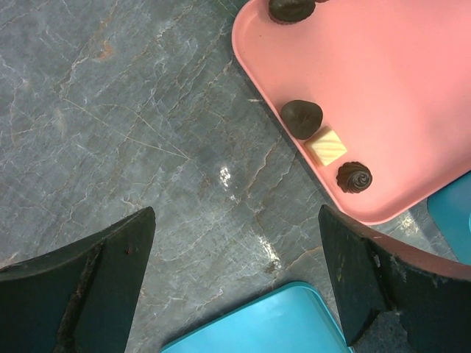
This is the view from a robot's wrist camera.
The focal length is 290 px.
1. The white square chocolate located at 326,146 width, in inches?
1.0 inches
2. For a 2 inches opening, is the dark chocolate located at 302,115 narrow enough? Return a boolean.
true
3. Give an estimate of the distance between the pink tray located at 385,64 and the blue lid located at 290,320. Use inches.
9.9 inches
